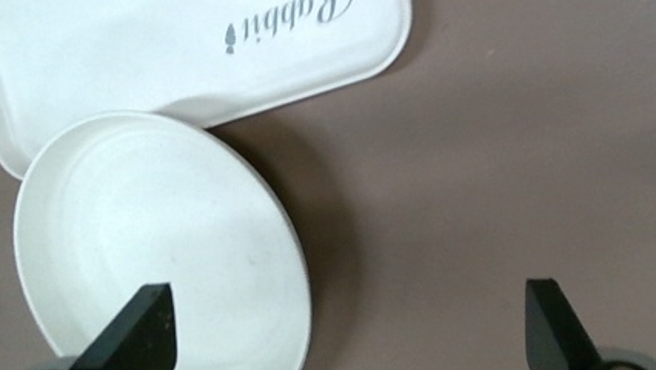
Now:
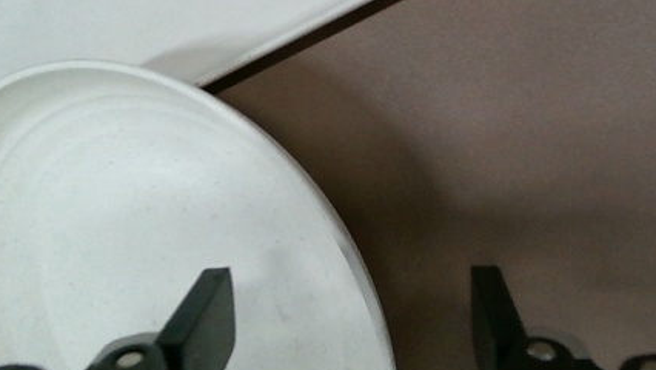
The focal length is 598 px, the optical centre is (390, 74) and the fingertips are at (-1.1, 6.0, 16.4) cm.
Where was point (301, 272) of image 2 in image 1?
[265, 238]
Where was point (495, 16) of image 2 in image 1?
[387, 111]
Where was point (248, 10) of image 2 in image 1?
[243, 82]
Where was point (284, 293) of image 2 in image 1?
[253, 249]
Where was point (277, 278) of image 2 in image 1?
[251, 240]
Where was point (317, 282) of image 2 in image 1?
[274, 245]
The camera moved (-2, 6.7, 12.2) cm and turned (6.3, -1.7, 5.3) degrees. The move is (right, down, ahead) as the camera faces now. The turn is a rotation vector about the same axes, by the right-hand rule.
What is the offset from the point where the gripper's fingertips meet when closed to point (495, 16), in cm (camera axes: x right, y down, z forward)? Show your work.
In image 1: (387, 111)
Lens distortion: small
With the camera's turn undone = (387, 111) rotated by (-6.3, 1.7, -5.3) degrees = (411, 177)
Parallax in y = 177 - 16 = 161 px
Pixels from centre = 177 - 74 = 103 px
Depth = (focal length × move down - pixels from centre × move ahead) / parallax = (598 × 6.7 - 103 × 12.2) / 161 = (4006.6 - 1256.6) / 161 = 2750 / 161 = 17.1 cm
Right of the camera = (x - centre x) × depth / focal length = (495 - 390) × 17.1 / 598 = 3.0 cm
Down from the camera = (y - centre y) × depth / focal length = (16 - 74) × 17.1 / 598 = -1.7 cm
From the fingertips = (right, down, depth) - fingertips = (3.0, -1.7, 17.1) - (-1.1, 6.0, 16.4) = (4.1, -7.7, 0.7) cm
Is that point where the fingertips would close? no
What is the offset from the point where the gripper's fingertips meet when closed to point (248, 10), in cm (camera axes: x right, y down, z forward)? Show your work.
In image 1: (243, 82)
Lens distortion: small
With the camera's turn undone = (243, 82) rotated by (-6.3, 1.7, -5.3) degrees = (265, 161)
Parallax in y = 161 - 10 = 151 px
Pixels from centre = 161 - 74 = 87 px
Depth = (focal length × move down - pixels from centre × move ahead) / parallax = (598 × 6.7 - 87 × 12.2) / 151 = (4006.6 - 1061.4) / 151 = 2945.2 / 151 = 19.5 cm
Right of the camera = (x - centre x) × depth / focal length = (248 - 390) × 19.5 / 598 = -4.6 cm
Down from the camera = (y - centre y) × depth / focal length = (10 - 74) × 19.5 / 598 = -2.1 cm
From the fingertips = (right, down, depth) - fingertips = (-4.6, -2.1, 19.5) - (-1.1, 6.0, 16.4) = (-3.5, -8.1, 3.1) cm
Is that point where the fingertips would close? no
